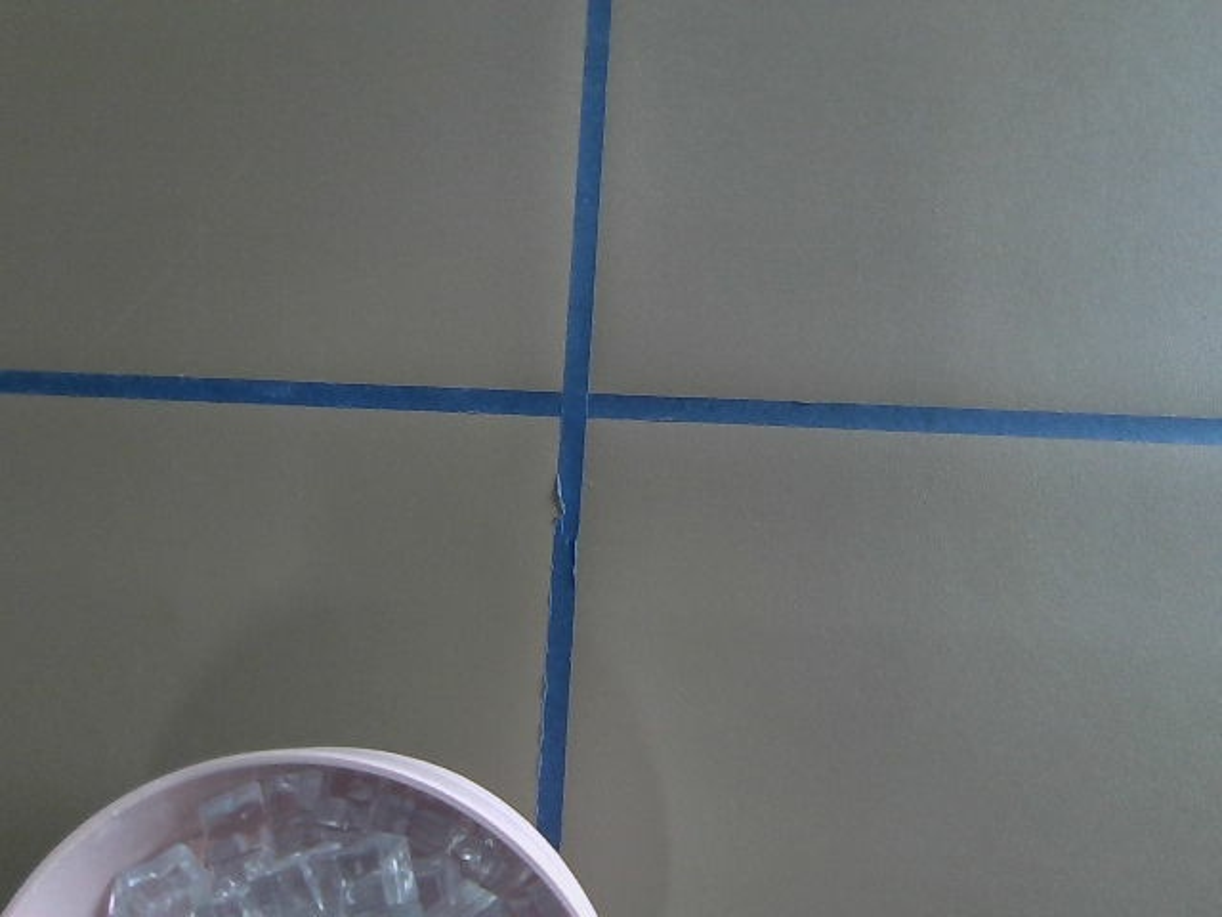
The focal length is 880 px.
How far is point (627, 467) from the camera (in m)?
0.351
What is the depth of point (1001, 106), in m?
0.354
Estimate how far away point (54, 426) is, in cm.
36.8
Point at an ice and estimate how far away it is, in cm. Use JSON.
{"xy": [167, 887], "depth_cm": 28.9}
